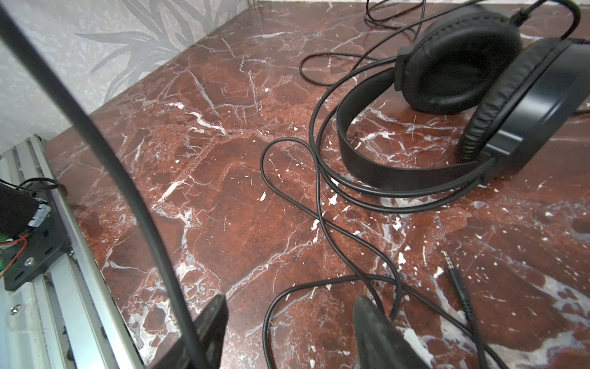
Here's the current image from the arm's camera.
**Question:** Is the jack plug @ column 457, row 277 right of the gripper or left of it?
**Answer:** Right

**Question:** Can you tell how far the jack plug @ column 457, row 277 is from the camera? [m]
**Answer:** 0.161m

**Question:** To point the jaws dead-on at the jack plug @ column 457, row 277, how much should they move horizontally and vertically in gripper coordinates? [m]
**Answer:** Right by 0.134m, down by 0.045m

